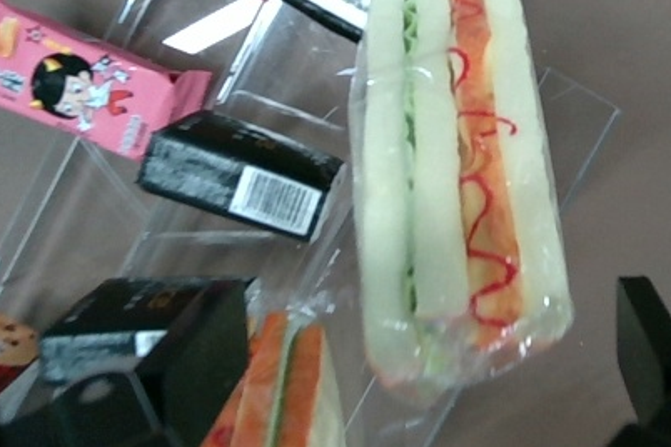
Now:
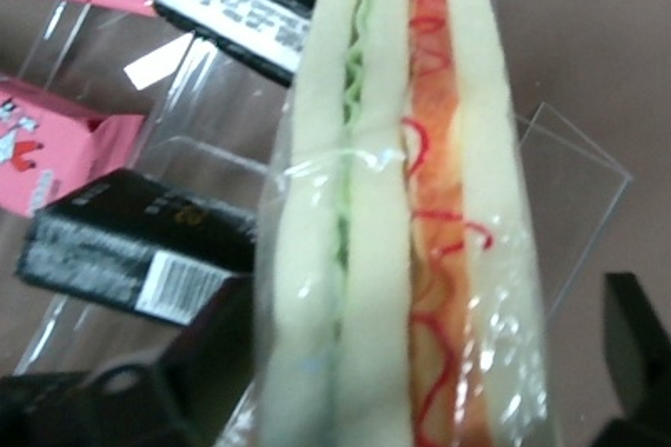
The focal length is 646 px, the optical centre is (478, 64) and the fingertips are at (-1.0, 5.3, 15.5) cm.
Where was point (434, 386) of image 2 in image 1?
[479, 216]
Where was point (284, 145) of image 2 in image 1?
[362, 67]
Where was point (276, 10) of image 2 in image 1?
out of view
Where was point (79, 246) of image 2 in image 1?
[185, 161]
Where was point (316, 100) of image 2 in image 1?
[383, 36]
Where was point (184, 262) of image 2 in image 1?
[266, 175]
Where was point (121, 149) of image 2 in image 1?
[194, 99]
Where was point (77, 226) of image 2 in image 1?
[184, 145]
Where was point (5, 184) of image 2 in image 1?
[102, 126]
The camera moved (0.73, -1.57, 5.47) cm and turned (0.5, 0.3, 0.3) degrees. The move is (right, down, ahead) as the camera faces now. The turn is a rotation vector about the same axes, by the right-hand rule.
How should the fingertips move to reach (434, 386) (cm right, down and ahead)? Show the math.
Match in image 1: (479, 216)
Lens distortion: small
With the camera's turn undone = (479, 216) rotated by (-0.5, -0.3, -0.3) degrees = (476, 222)
Disparity in y = 222 - 386 = -164 px
Pixels from centre = 222 - 64 = 158 px
Depth = (focal length * move down - pixels from centre * move ahead) / disparity = (646 * (-1.57) - 158 * 5.47) / (-164) = (-1014.22 - 864.26) / (-164) = -1878.48 / (-164) = 11.5 cm
Right of the camera = (x - centre x) * depth / focal length = (434 - 478) * 11.5 / 646 = -0.8 cm
Down from the camera = (y - centre y) * depth / focal length = (386 - 64) * 11.5 / 646 = 5.7 cm
From the fingertips = (right, down, depth) - fingertips = (-0.8, 5.7, 11.5) - (-1.0, 5.3, 15.5) = (0.2, 0.4, -4.0) cm
Between the fingers? maybe
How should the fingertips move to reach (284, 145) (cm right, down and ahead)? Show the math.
Match in image 1: (362, 67)
Lens distortion: small
With the camera's turn undone = (362, 67) rotated by (-0.5, -0.3, -0.3) degrees = (359, 73)
Disparity in x = 359 - 284 = 75 px
Pixels from centre = 359 - 478 = -119 px
Depth = (focal length * move right - pixels from centre * move ahead) / disparity = (646 * 0.73 - (-119) * 5.47) / 75 = (471.58 - (-650.93)) / 75 = 1122.51 / 75 = 15.0 cm
Right of the camera = (x - centre x) * depth / focal length = (284 - 478) * 15.0 / 646 = -4.5 cm
Down from the camera = (y - centre y) * depth / focal length = (145 - 64) * 15.0 / 646 = 1.9 cm
From the fingertips = (right, down, depth) - fingertips = (-4.5, 1.9, 15.0) - (-1.0, 5.3, 15.5) = (-3.5, -3.4, -0.5) cm
Between the fingers? no
